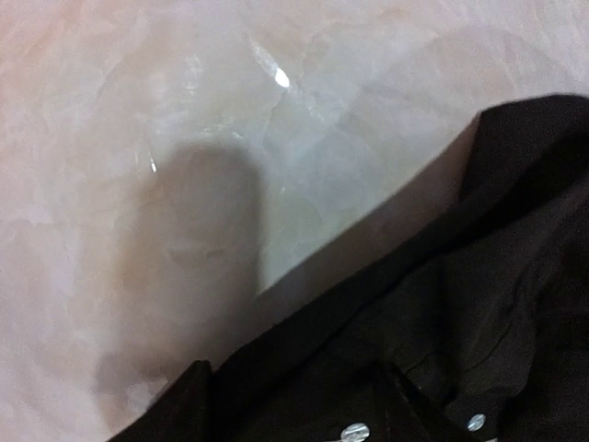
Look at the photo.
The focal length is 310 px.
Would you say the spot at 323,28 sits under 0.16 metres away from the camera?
yes
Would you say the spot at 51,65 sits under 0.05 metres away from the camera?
no
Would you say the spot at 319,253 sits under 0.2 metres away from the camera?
yes
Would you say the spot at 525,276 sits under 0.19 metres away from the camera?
yes
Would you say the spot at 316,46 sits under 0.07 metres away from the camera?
no
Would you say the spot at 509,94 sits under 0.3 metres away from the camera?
yes
